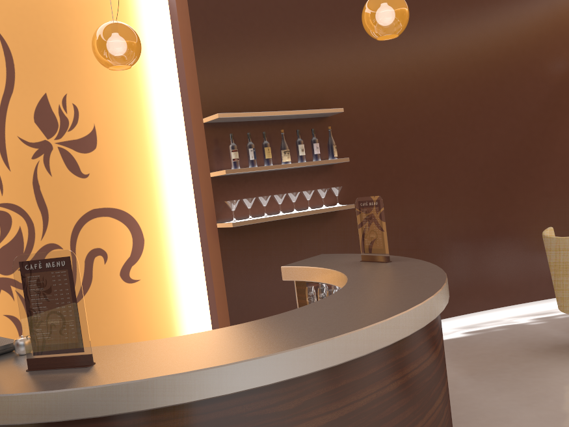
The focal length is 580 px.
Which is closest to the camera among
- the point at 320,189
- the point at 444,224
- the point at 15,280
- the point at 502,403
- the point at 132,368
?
the point at 132,368

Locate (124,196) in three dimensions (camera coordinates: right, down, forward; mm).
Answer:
(-1398, -150, 5050)

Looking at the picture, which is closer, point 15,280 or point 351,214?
point 15,280

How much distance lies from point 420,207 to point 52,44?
144 inches

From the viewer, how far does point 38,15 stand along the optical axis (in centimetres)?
462

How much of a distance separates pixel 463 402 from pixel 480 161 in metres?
2.83

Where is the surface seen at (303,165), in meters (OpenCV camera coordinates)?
(0.16, -0.41, 4.98)

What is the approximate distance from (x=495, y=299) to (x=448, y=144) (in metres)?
1.70

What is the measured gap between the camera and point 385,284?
2831 mm

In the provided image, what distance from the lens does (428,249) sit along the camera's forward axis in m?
5.83

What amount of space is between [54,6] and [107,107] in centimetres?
88

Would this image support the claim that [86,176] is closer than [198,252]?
Yes

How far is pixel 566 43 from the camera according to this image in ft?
20.1

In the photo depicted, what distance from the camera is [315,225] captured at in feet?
17.5

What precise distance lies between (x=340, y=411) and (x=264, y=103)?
348cm

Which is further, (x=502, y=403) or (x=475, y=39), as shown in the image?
(x=475, y=39)

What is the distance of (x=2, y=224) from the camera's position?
4345mm

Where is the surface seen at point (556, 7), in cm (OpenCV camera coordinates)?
(285, -216, 609)

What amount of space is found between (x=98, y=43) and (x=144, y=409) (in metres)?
2.45

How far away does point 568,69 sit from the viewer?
6.13 m

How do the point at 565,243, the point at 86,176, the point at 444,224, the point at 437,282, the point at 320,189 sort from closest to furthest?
the point at 437,282 < the point at 565,243 < the point at 86,176 < the point at 320,189 < the point at 444,224

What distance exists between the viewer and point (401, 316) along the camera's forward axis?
2.22 metres

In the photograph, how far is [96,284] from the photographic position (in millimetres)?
4828
